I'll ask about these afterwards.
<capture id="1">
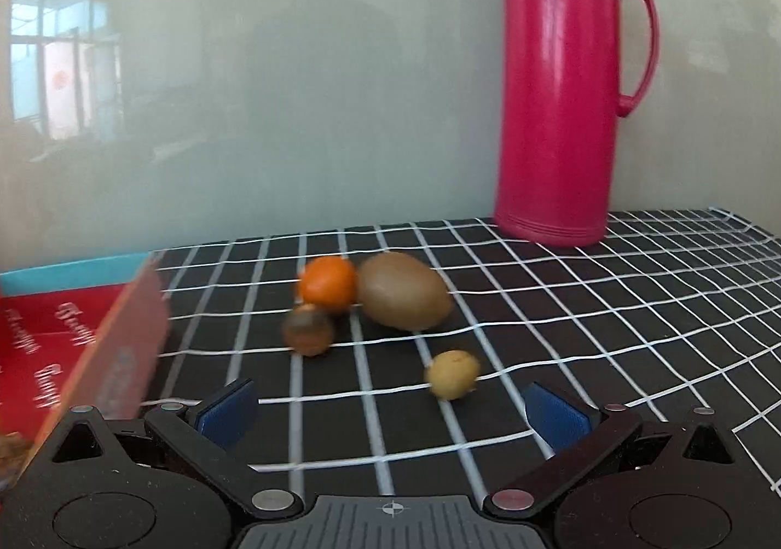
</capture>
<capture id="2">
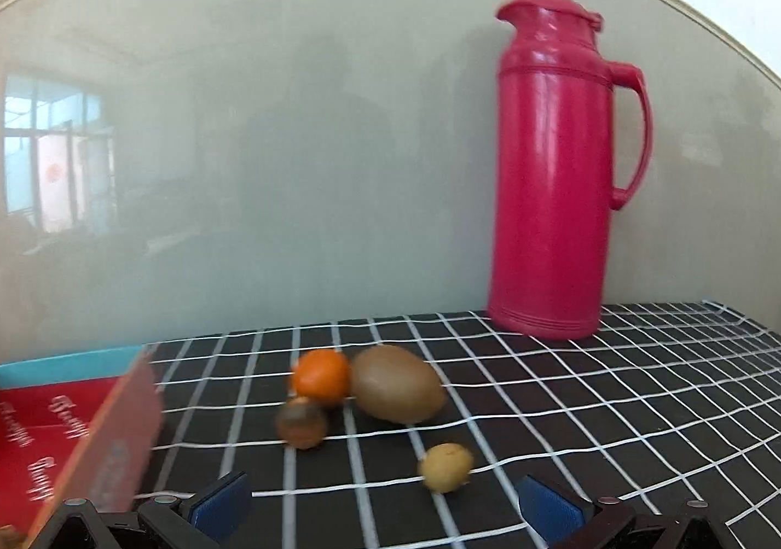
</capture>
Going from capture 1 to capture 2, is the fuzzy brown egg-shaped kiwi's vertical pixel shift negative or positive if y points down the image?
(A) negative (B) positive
(B) positive
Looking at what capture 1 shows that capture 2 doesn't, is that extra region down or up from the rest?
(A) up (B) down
(B) down
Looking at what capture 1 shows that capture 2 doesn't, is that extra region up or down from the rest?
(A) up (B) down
(B) down
